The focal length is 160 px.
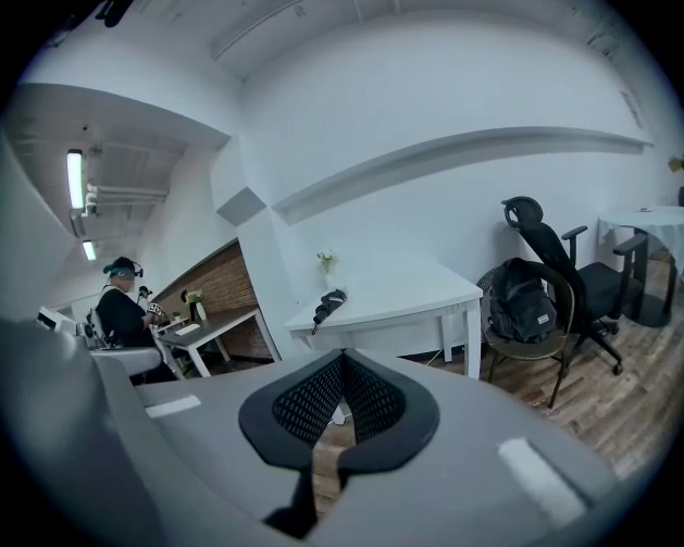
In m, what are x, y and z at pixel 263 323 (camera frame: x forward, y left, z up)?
(1.538, 0.792, -0.509)

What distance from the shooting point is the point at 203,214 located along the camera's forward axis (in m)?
1.458

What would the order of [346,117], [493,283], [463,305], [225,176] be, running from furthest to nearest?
1. [225,176]
2. [346,117]
3. [493,283]
4. [463,305]

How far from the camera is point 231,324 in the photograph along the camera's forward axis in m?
1.215

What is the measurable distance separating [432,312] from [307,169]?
1089mm

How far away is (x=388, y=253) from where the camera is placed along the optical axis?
1.065m

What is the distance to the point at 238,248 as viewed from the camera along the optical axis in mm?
1536

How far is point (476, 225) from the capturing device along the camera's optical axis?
84.4 cm

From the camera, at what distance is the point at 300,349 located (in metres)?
0.748

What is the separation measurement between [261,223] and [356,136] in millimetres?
888

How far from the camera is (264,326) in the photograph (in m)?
1.541

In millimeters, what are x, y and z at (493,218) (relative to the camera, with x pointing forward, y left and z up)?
(795, -967, 351)

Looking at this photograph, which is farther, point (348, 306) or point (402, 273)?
point (402, 273)

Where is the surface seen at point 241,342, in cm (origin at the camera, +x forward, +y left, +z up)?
(181.5, 126.6, -87.3)

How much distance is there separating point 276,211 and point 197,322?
165.7 cm

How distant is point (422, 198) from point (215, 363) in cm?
335.3

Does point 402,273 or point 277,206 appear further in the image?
point 277,206

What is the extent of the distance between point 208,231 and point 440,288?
83.00 inches

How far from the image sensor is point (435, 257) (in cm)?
97.1

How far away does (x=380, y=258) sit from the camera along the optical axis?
1090 mm

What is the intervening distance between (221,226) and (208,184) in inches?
22.51

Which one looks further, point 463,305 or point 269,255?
point 269,255

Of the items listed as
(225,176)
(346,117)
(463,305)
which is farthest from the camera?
(225,176)
